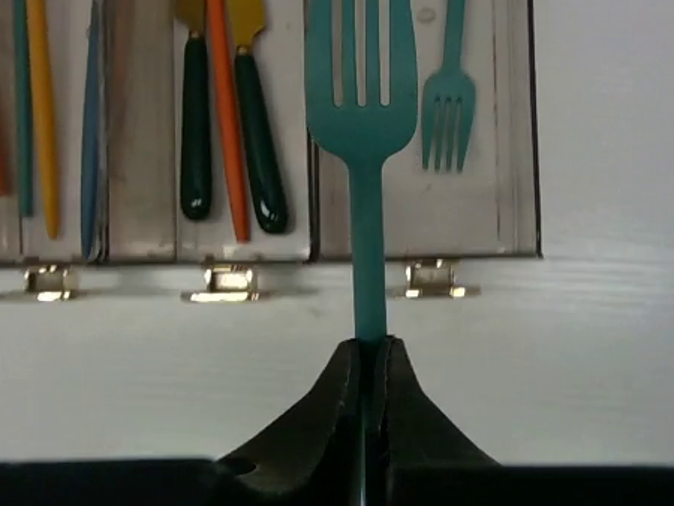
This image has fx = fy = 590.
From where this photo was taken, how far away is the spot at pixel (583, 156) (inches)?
Estimated at 9.9 inches.
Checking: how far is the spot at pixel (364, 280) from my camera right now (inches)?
Roughly 5.4 inches.
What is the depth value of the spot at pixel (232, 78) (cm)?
The spot at pixel (232, 78) sits about 27.6 centimetres away.
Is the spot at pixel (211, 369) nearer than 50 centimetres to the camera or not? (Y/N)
Y
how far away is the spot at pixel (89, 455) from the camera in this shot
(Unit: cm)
Around 28.9 centimetres.
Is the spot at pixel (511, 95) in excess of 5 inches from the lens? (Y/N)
Y
